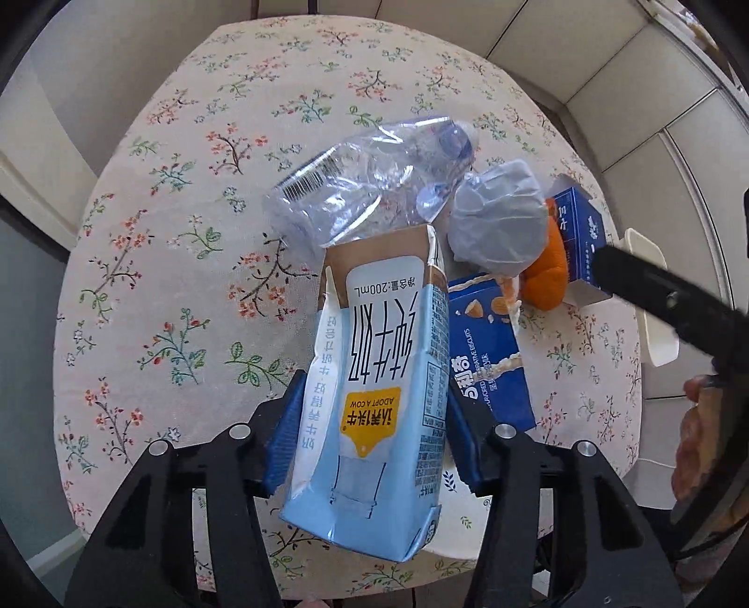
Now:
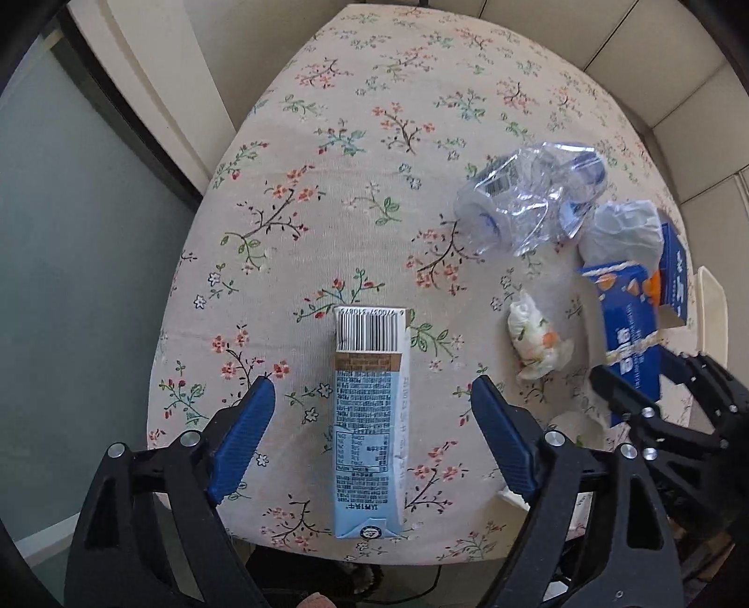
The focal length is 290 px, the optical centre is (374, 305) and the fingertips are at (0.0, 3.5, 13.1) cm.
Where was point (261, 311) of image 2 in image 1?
[114, 362]
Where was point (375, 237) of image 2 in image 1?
[197, 272]
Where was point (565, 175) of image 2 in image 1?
[418, 154]
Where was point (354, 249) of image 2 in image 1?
[179, 289]
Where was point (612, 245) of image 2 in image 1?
[477, 228]
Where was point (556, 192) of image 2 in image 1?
[402, 177]
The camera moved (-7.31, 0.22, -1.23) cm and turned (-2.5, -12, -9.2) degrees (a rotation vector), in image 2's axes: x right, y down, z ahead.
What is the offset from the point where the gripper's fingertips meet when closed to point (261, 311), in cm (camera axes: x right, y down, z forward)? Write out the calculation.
In image 1: (114, 362)
Lens distortion: too large to triangulate
Depth by eye ≈ 17.7 cm
Right of the camera ≈ -7.3 cm
Down from the camera ≈ 0.4 cm
Offset = (right, down, depth) − fingertips = (-7.3, 0.4, 17.7) − (0.0, 3.5, 13.1) = (-7.3, -3.1, 4.6) cm
Between the fingers? no
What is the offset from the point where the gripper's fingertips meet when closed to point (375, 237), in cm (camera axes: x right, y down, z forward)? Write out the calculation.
In image 1: (197, 272)
Lens distortion: too large to triangulate
Depth by eye ≈ 19.0 cm
Right of the camera = (x − centre x) × depth ÷ focal length = (375 − 374) × 19.0 ÷ 290 = 0.1 cm
Down from the camera = (y − centre y) × depth ÷ focal length = (237 − 305) × 19.0 ÷ 290 = -4.5 cm
Offset = (right, down, depth) − fingertips = (0.1, -4.5, 19.0) − (0.0, 3.5, 13.1) = (0.1, -8.0, 5.9) cm
Between the fingers? no
